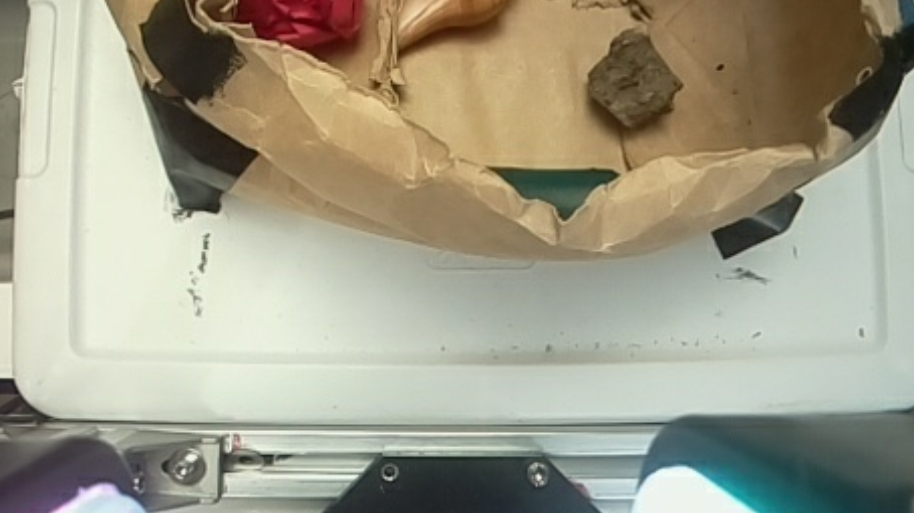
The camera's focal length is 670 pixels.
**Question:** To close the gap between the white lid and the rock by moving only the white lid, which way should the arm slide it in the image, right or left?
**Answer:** right

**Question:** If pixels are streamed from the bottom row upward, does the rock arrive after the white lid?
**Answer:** yes

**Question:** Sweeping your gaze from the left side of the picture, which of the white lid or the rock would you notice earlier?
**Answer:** the white lid

